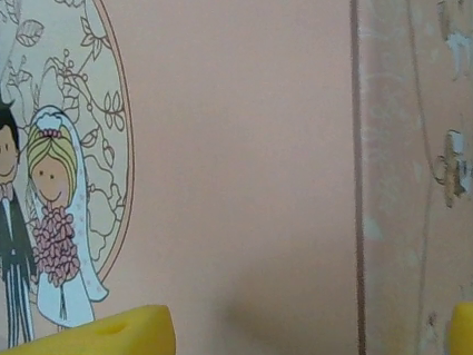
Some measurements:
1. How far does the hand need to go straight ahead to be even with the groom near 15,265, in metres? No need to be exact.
Around 0.06 m forward.
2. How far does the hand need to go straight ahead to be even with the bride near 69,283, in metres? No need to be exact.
Around 0.04 m forward.
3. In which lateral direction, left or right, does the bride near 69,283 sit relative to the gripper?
I'm going with left.
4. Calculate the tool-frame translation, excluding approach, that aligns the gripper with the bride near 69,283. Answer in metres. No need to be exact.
Aligning the claw with the bride near 69,283 in the gripper's frame takes 0.07 m left and 0.02 m down.
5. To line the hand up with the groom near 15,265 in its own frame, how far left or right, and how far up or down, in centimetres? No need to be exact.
It's 11 cm left and 3 cm down in the gripper's frame.
